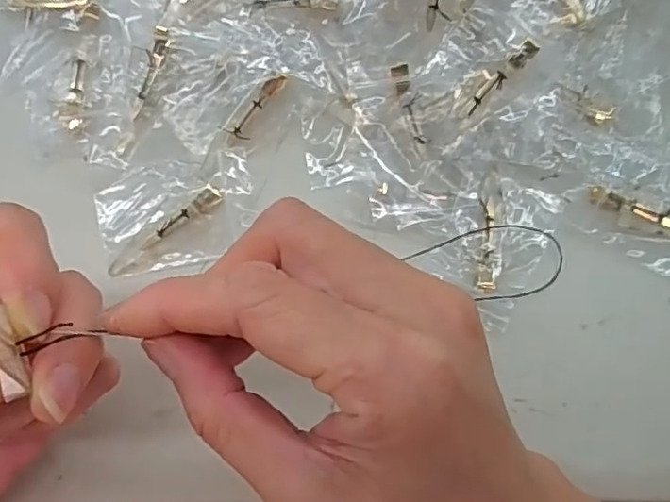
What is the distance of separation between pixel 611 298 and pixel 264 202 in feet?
0.547

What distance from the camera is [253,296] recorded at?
134 millimetres

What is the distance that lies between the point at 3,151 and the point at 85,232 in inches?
2.11

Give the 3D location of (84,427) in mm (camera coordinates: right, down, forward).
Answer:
(-110, 78, 252)

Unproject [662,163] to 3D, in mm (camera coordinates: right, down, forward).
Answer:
(146, -39, 256)

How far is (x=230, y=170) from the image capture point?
0.263 metres

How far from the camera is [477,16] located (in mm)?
250

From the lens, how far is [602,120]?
0.887 ft

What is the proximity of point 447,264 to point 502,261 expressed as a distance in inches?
1.10

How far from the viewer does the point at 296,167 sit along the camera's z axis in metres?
0.270

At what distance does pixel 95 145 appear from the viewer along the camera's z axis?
0.863 ft

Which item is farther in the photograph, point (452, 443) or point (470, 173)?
point (470, 173)

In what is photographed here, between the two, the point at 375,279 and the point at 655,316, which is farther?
the point at 655,316

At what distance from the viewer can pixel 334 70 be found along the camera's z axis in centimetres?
26.2

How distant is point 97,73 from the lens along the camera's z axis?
263 millimetres

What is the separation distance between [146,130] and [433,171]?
133 millimetres

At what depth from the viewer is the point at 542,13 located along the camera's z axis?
264 mm

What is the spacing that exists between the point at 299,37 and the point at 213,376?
0.554ft

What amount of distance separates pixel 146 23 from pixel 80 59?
0.035m

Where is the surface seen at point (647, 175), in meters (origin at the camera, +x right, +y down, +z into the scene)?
(0.142, -0.034, 0.261)

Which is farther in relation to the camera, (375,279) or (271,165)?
(271,165)
